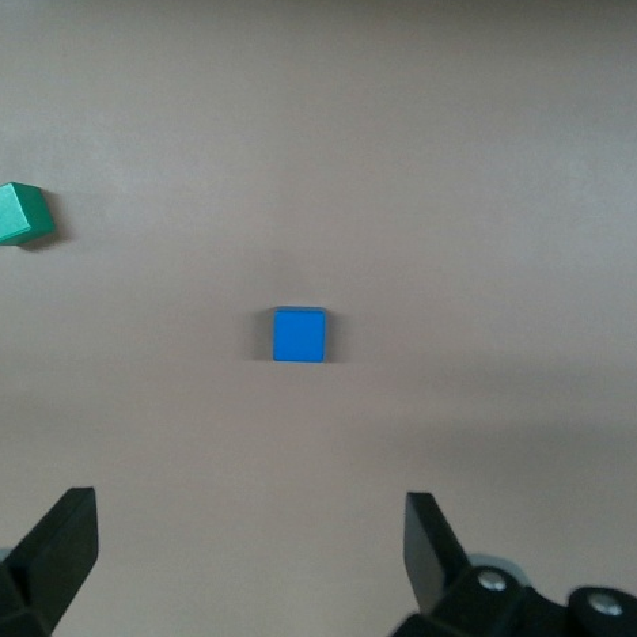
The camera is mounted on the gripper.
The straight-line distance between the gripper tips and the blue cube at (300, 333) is 35.0 cm.
